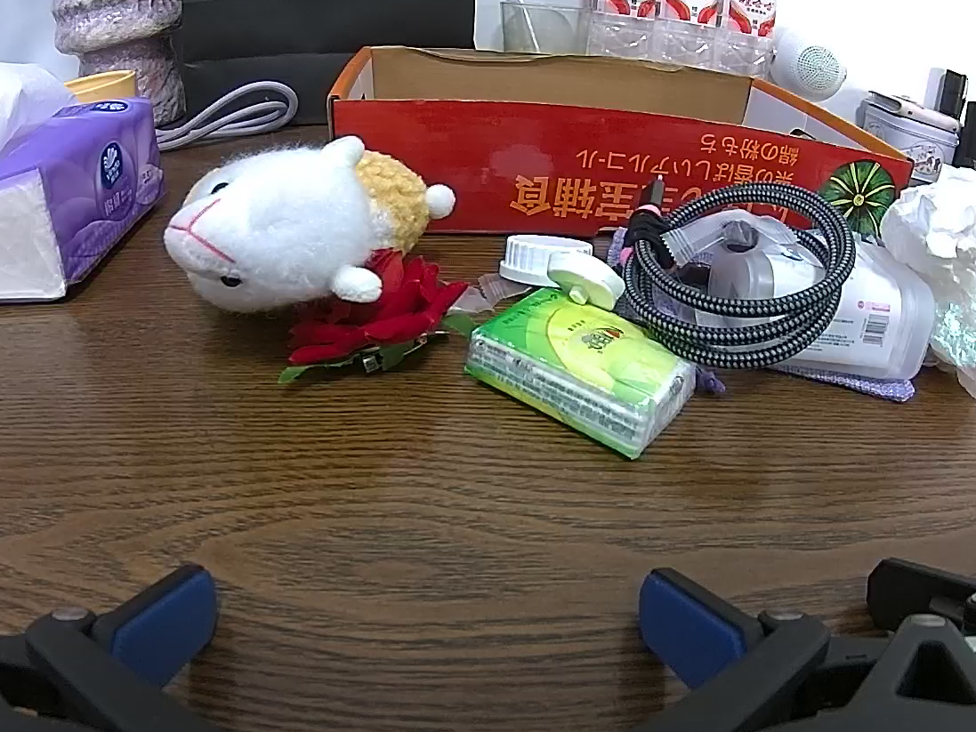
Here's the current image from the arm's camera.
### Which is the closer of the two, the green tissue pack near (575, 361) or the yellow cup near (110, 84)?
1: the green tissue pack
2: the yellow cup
1

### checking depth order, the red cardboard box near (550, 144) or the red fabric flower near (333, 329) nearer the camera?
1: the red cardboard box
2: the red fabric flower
2

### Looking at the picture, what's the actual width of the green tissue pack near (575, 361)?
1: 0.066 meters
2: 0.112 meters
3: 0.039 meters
1

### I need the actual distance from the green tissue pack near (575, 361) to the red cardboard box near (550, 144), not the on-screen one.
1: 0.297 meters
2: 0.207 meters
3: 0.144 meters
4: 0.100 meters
3

